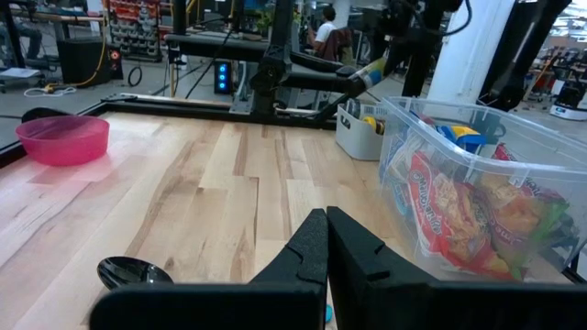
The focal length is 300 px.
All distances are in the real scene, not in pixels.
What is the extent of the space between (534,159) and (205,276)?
0.41m

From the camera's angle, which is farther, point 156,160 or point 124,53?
point 124,53

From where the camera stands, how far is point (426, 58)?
69.3cm

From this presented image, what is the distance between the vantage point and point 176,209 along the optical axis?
0.37 meters

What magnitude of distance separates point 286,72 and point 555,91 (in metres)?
4.42

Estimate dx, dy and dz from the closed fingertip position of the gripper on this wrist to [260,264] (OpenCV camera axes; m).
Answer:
(-0.047, 0.080, 0.194)

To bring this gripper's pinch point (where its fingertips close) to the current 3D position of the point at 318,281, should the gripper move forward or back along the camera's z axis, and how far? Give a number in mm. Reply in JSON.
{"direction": "back", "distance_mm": 51}

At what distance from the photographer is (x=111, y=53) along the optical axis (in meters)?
3.99

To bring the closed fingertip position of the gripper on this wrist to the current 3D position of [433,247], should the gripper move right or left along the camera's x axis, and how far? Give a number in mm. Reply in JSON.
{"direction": "right", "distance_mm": 133}

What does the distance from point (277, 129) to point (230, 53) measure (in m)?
0.59

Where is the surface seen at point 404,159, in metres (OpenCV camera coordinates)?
(0.140, -0.010, 0.382)

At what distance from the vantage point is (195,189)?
1.386 feet

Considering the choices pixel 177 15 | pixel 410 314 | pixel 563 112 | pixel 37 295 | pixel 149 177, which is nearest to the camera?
pixel 410 314

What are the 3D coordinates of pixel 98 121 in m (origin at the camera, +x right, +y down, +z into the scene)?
(-0.338, -0.080, 0.503)

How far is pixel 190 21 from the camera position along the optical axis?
125.7 cm

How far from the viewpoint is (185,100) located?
79.7 cm

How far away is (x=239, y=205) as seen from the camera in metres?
0.40

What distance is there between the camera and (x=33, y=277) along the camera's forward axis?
258mm

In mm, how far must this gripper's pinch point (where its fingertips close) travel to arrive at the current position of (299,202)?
318

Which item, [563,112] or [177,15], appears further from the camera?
[563,112]

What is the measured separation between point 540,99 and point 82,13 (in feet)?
19.51

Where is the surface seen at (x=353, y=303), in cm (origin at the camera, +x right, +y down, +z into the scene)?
(1.3, 3.2, 6.9)

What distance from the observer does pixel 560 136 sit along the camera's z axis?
335mm

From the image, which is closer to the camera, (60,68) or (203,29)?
(203,29)

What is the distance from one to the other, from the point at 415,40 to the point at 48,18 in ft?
15.32

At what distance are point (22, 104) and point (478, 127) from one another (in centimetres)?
419.6

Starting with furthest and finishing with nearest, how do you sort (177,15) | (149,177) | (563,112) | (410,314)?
1. (563,112)
2. (177,15)
3. (149,177)
4. (410,314)
